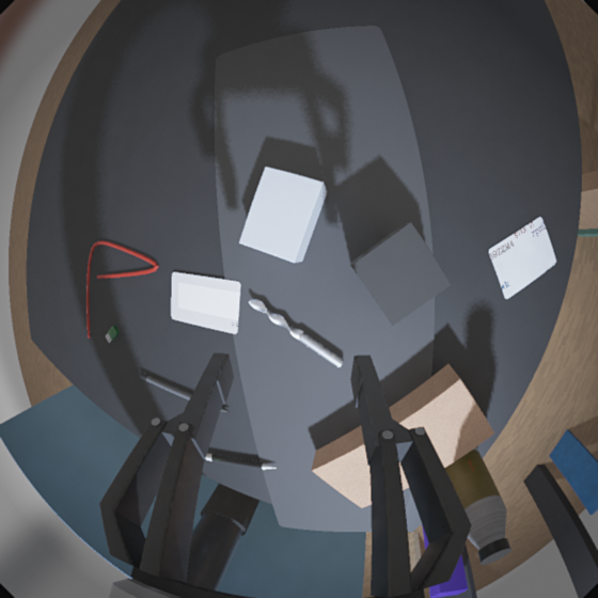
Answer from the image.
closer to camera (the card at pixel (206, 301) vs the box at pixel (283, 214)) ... the box
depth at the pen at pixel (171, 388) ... 28.7 centimetres
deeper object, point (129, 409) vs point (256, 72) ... point (129, 409)
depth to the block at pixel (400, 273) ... 16.6 centimetres
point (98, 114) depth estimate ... 25.3 centimetres
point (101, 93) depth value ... 24.6 centimetres
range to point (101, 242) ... 27.7 centimetres
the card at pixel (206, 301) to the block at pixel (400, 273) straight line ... 19.1 centimetres
